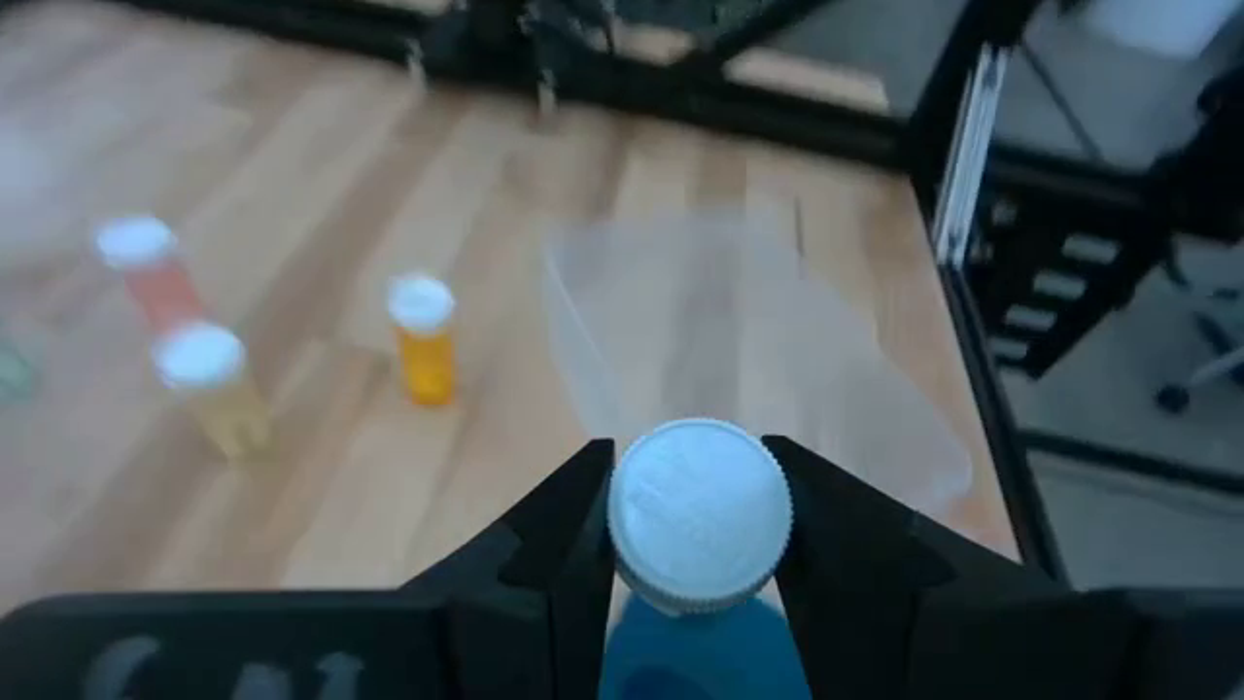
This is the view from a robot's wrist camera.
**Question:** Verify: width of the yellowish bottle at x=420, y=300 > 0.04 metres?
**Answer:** no

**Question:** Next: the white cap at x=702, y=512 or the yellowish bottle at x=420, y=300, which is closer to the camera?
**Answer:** the white cap

